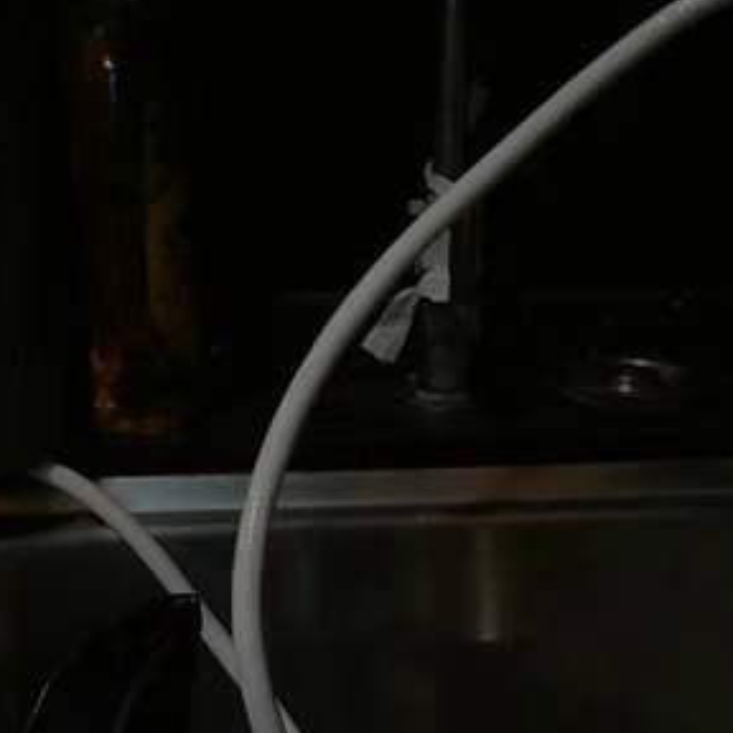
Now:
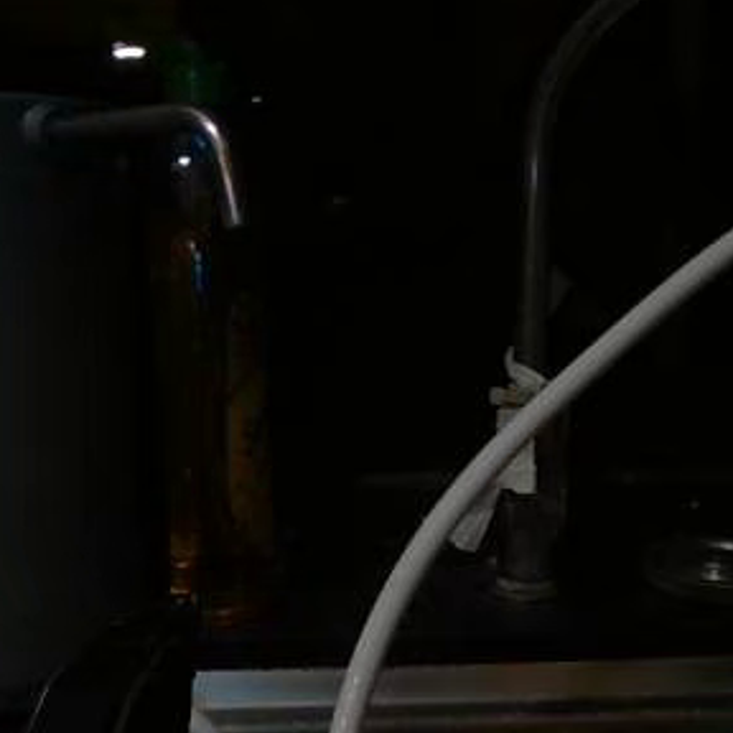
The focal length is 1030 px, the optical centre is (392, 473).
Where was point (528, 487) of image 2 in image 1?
[443, 295]
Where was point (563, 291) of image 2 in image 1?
[484, 105]
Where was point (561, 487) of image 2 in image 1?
[475, 299]
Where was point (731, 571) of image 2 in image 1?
[642, 384]
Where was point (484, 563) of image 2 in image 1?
[404, 379]
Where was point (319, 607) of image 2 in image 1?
[242, 418]
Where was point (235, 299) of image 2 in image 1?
[150, 100]
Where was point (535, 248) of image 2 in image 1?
[453, 53]
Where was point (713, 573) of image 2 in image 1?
[625, 386]
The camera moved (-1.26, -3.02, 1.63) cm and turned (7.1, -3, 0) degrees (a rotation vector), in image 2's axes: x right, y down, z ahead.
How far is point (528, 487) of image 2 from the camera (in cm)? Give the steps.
Match in image 1: (443, 295)
Lens distortion: small
Without the rotation = (443, 295) rotated by (-7.1, 3, 0) degrees = (496, 424)
Disparity in y = 424 − 487 = -63 px
Pixels from centre = 424 − 473 = -49 px
Depth = (focal length × move down − pixels from centre × move ahead) / disparity = (1030 × (-3.02) − (-49) × 1.63) / (-63) = (-3110.6 − (-79.87)) / (-63) = -3030.73 / (-63) = 48.1 cm
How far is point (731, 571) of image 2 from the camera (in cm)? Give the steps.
Match in image 1: (642, 384)
Lens distortion: small
Without the rotation = (642, 384) rotated by (-7.1, 3, 0) degrees = (699, 512)
Disparity in y = 512 − 571 = -59 px
Pixels from centre = 512 − 473 = 39 px
Depth = (focal length × move down − pixels from centre × move ahead) / disparity = (1030 × (-3.02) − 39 × 1.63) / (-59) = (-3110.6 − 63.57) / (-59) = -3174.17 / (-59) = 53.8 cm
